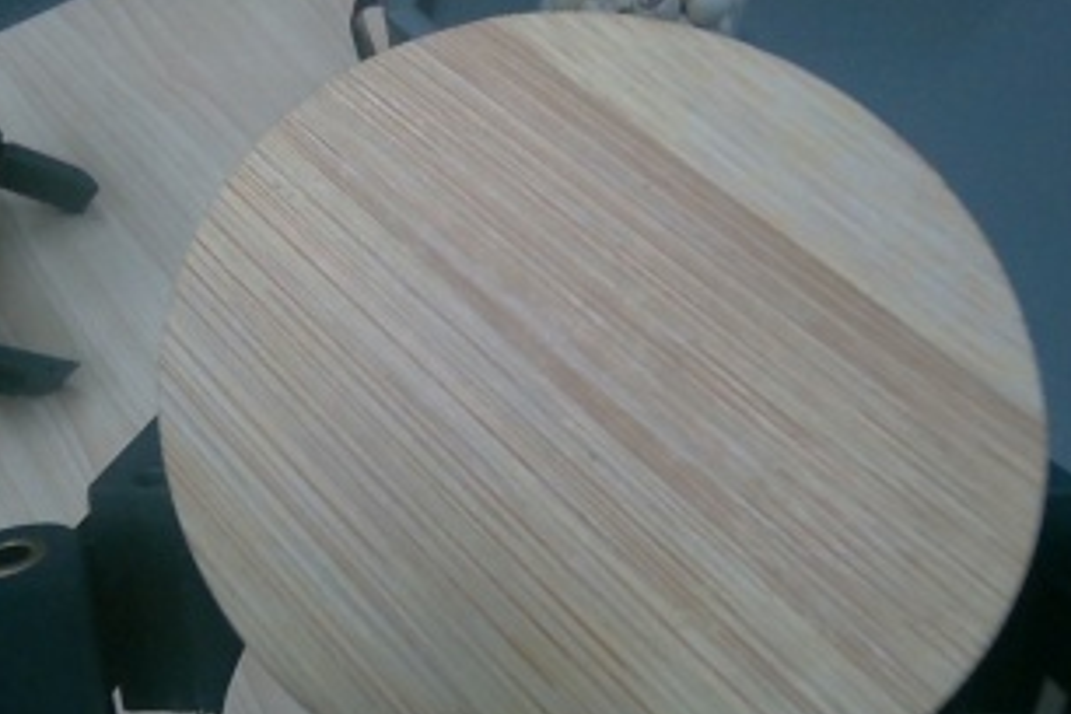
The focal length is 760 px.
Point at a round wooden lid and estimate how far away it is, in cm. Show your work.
Position in the image: (607, 421)
Edge pixels: (162, 386), (1037, 386)
Span in pixels = 1037 - 162 = 875 px
Real span ~ 7.2 cm
Depth = focal length * real span / span in pixels = 760 * 7.2 / 875 = 6.3 cm
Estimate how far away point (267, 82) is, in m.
0.394
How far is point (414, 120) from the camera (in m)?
0.071
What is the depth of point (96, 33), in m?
0.417
